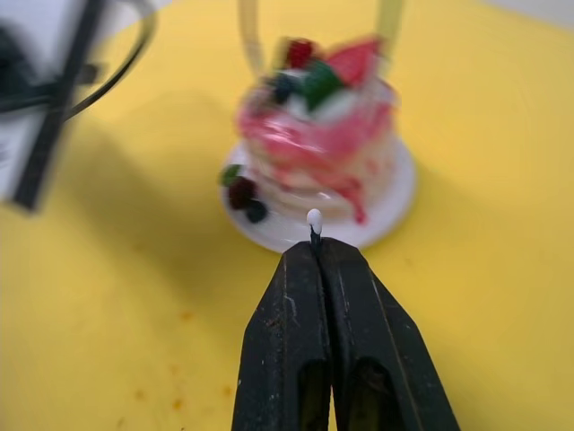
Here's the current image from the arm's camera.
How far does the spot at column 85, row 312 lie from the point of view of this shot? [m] 0.200
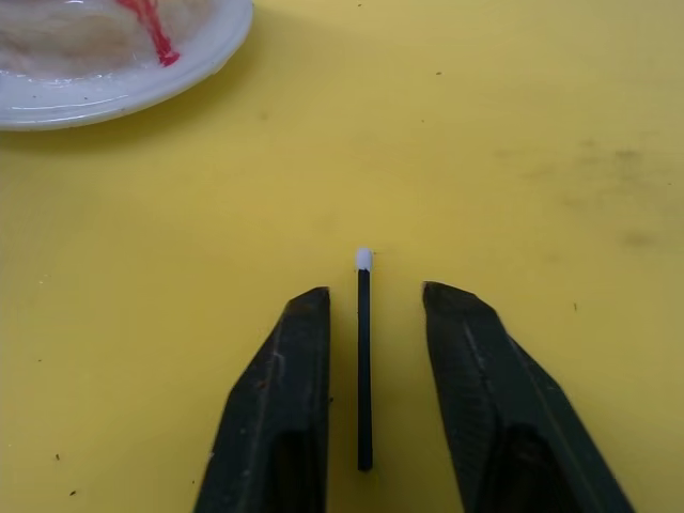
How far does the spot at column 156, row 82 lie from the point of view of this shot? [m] 0.126
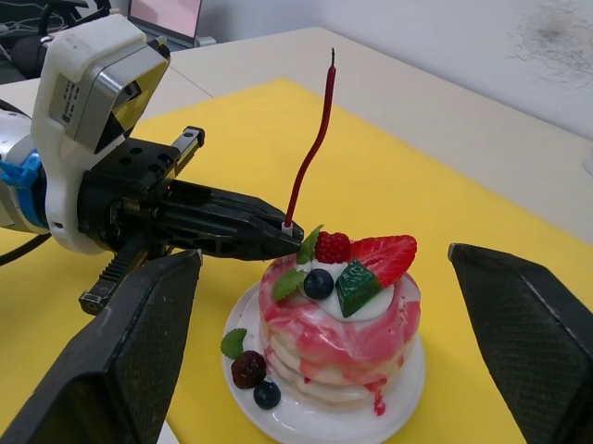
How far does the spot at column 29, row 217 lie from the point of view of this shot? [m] 0.184
